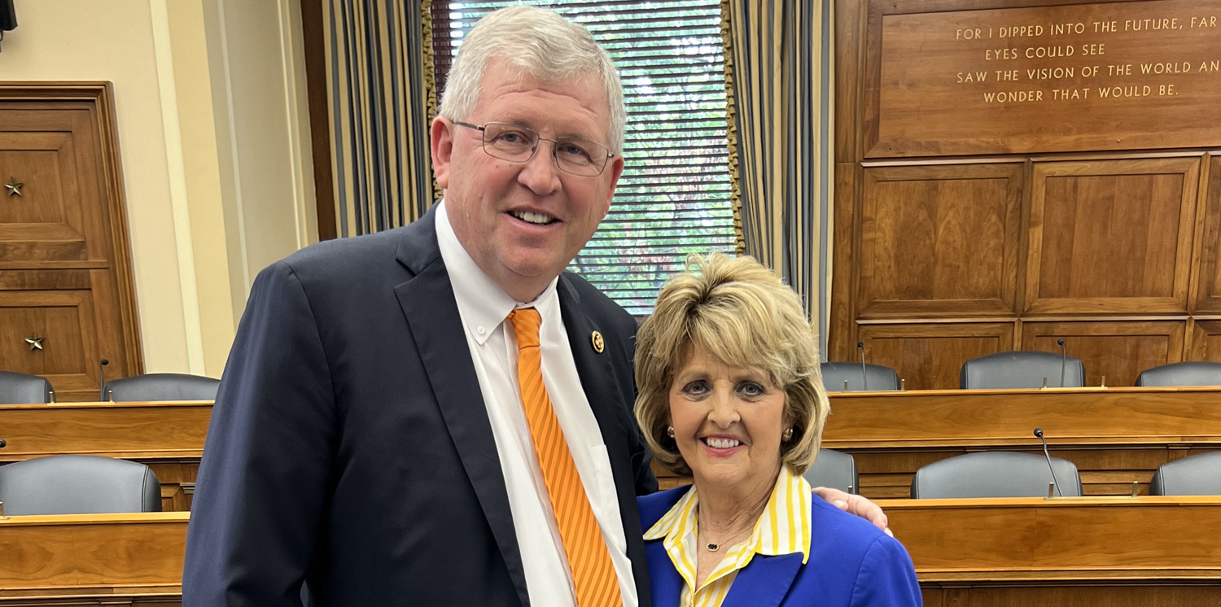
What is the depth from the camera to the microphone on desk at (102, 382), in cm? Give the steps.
Opposite edges: (104, 358), (100, 400)
True span across the view ≈ 28.0 cm
Span in pixels = √((104 - 100)² + (400 - 358)²) = 42 px
Focal length ≈ 730 px
Distance = focal length · true span / span in pixels = 730 · 28.0 / 42 = 486.7 cm
